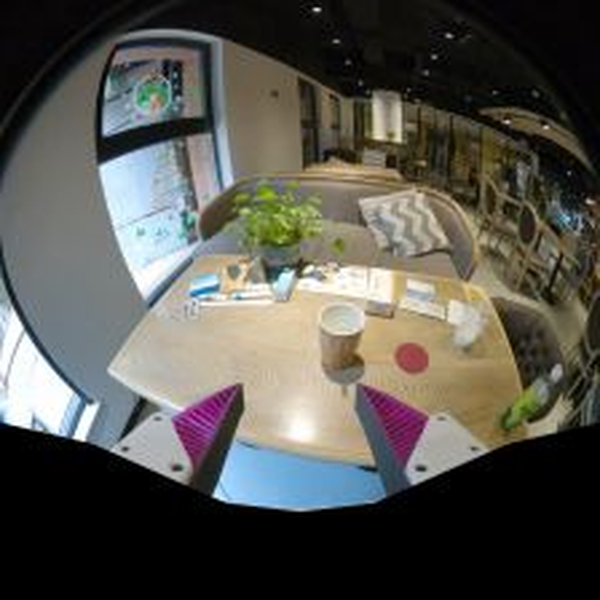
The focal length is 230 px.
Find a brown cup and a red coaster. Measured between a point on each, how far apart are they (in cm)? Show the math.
Brown cup: pixel (341, 325), depth ~ 49.9 cm
Red coaster: pixel (408, 357), depth ~ 50.8 cm
Difference in the image plane ~ 18.9 cm
Depth difference = 50.8 - 49.9 = 0.9 cm
Total distance = sqrt(difference in the image plane**2 + depth difference**2) = sqrt(18.9**2 + 0.9**2) = 18.9 cm
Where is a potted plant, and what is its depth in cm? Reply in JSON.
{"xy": [277, 223], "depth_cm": 66.1}
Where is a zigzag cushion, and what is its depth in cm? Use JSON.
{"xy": [411, 226], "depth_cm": 124.1}
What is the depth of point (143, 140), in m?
0.902
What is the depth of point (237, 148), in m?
1.722
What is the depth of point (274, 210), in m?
0.672
